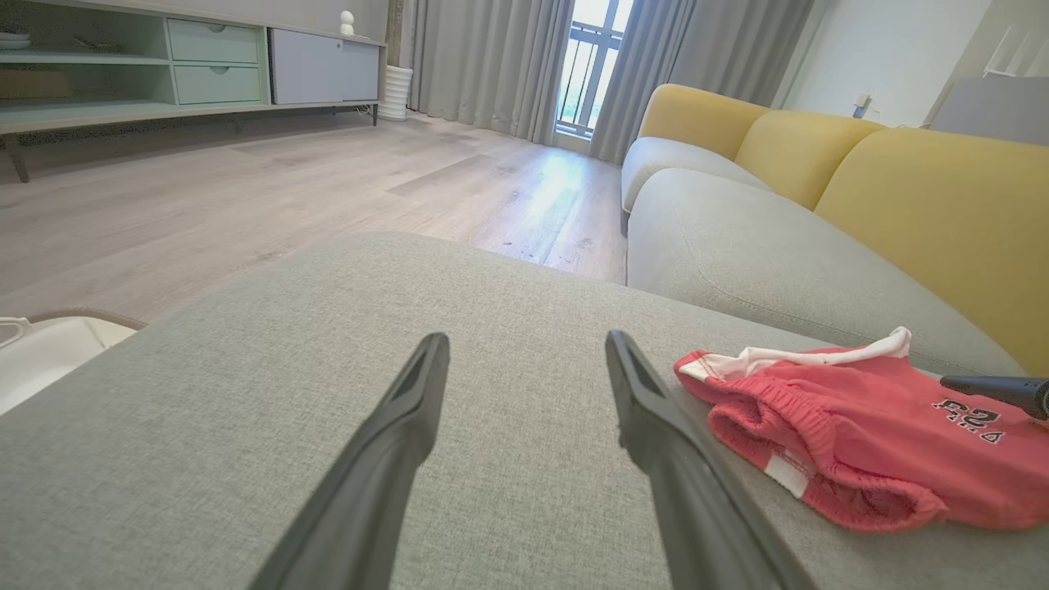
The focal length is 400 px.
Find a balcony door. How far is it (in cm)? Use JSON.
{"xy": [588, 65], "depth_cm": 332.3}
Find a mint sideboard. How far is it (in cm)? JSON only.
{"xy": [164, 74], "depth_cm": 134.4}
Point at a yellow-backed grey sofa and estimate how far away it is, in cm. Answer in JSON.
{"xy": [779, 262], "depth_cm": 64.8}
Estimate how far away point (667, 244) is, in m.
0.81
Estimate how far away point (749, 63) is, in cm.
291.3
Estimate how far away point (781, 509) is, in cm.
19.8
